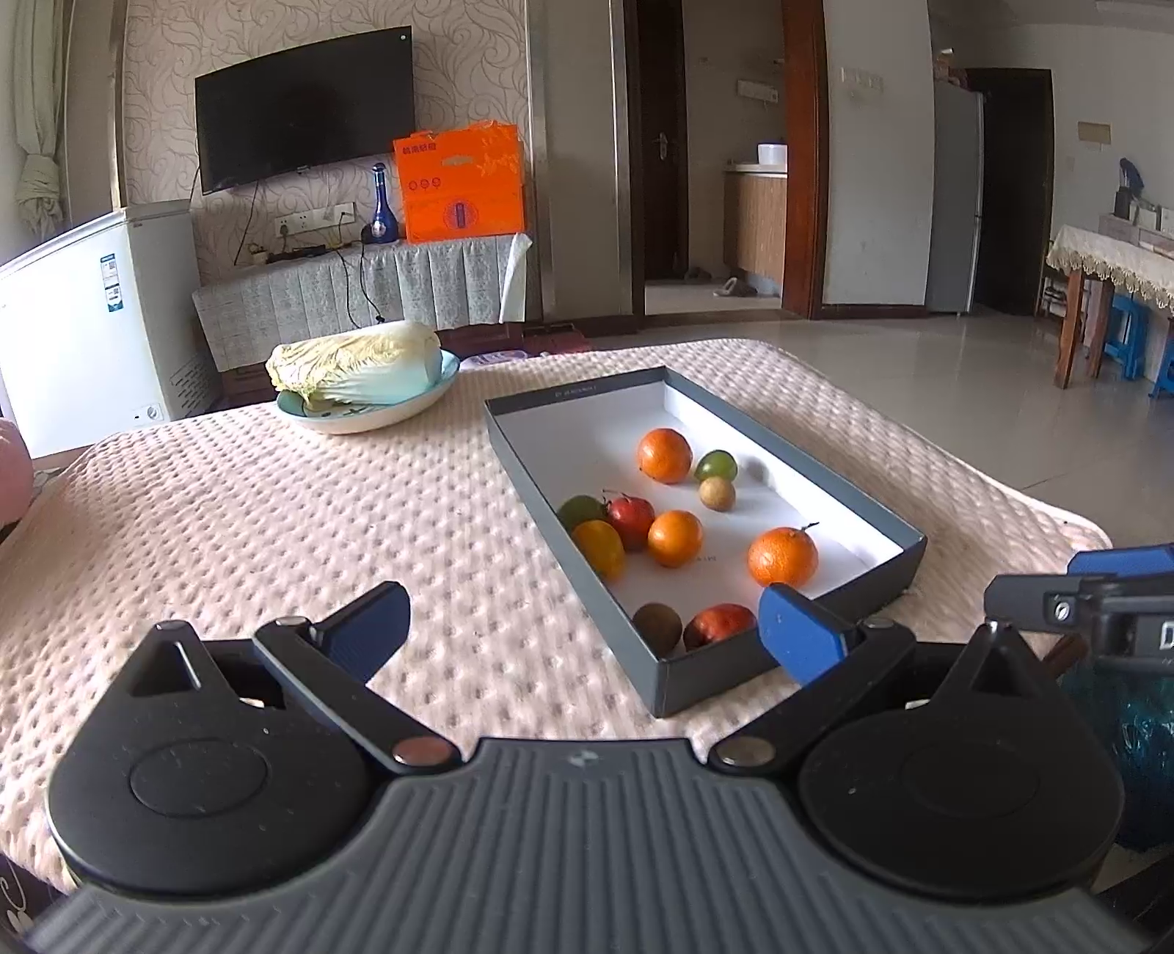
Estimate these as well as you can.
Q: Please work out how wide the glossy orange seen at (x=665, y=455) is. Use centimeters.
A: Maybe 4 cm.
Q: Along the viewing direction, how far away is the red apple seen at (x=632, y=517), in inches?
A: The camera is 13 in from the red apple seen at (x=632, y=517).
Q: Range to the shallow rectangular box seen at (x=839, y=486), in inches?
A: The shallow rectangular box seen at (x=839, y=486) sits about 13 in away.
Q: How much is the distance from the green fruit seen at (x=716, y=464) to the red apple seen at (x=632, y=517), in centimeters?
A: Around 9 cm.
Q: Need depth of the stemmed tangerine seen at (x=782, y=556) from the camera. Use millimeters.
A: 277 mm from the camera.
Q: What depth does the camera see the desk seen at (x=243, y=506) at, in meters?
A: It's 0.40 m away.
